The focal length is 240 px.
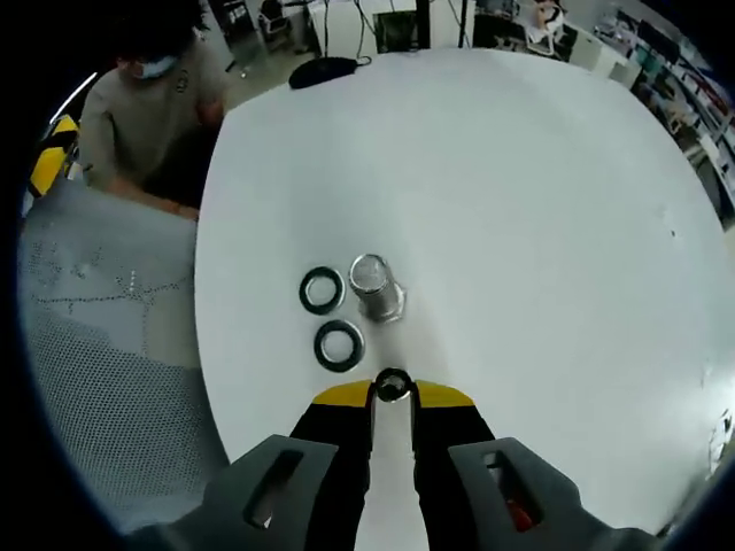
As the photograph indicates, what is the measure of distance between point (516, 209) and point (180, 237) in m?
0.340

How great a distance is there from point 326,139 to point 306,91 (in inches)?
6.13

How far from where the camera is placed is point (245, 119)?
0.277 metres

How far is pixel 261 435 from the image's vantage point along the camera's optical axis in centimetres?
14.0

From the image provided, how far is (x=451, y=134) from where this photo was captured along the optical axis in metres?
0.210

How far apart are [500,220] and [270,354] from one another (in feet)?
0.671

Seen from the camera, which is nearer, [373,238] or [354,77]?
[373,238]

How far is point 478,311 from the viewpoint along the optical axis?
6.09 inches

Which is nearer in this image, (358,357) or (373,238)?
(358,357)

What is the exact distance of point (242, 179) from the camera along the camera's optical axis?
22.5 cm

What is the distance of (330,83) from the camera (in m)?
0.277

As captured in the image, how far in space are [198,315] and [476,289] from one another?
0.241 meters

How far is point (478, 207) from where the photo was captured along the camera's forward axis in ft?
0.591

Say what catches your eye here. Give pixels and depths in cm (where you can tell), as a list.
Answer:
- grey mesh chair [103,378]
- small dark washer [393,385]: 12.0 cm
- metal stud [376,288]: 9.9 cm
- white table [527,218]: 17.3 cm
- person [144,103]

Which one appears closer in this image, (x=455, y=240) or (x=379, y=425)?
(x=379, y=425)

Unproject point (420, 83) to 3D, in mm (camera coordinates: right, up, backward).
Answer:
(51, 264, -252)

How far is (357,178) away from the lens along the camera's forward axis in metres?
0.202

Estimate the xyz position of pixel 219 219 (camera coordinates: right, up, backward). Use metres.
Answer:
(-0.173, 0.060, -0.210)
